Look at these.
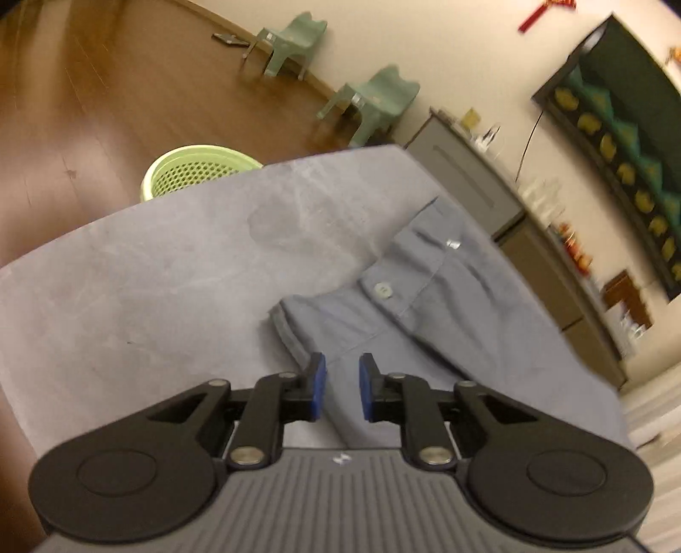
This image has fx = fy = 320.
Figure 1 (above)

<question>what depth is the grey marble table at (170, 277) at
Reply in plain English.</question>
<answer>The estimated depth of the grey marble table at (170, 277) from the camera is 0.21 metres.</answer>
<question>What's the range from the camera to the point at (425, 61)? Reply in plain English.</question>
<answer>In this image, the depth of the point at (425, 61) is roughly 1.41 metres.</answer>
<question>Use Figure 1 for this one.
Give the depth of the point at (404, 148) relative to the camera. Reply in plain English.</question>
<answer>The camera is separated from the point at (404, 148) by 1.42 metres.</answer>
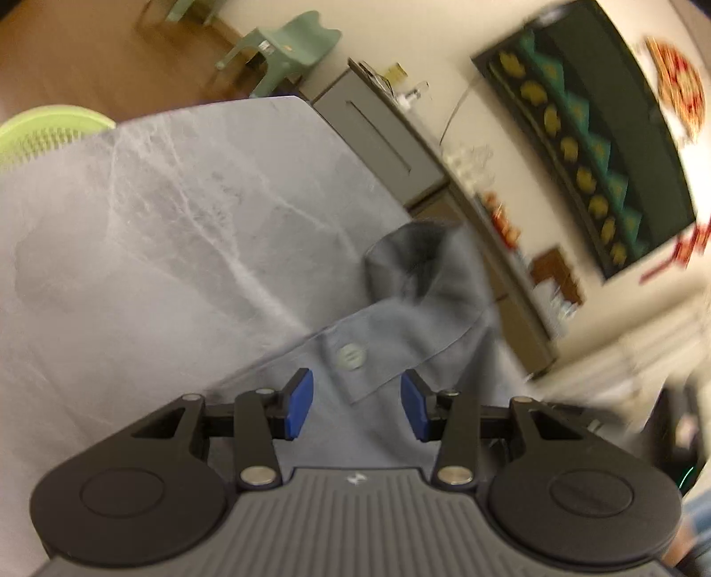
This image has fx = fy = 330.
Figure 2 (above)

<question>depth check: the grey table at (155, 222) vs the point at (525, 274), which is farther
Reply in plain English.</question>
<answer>As for the grey table at (155, 222) and the point at (525, 274), the farther away is the point at (525, 274).</answer>
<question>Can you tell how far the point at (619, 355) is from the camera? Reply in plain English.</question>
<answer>The camera's distance to the point at (619, 355) comes out to 1.51 metres.</answer>
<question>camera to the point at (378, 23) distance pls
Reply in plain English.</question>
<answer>Measured from the camera, the point at (378, 23) is 1.16 metres away.</answer>
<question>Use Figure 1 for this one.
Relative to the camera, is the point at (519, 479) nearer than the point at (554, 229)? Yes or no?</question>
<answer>yes</answer>
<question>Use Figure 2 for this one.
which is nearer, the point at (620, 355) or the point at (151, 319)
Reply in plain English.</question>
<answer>Out of the point at (620, 355) and the point at (151, 319), closest to the camera is the point at (151, 319).</answer>
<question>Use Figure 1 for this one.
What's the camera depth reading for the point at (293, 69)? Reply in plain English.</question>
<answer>Measured from the camera, the point at (293, 69) is 1.81 metres away.</answer>
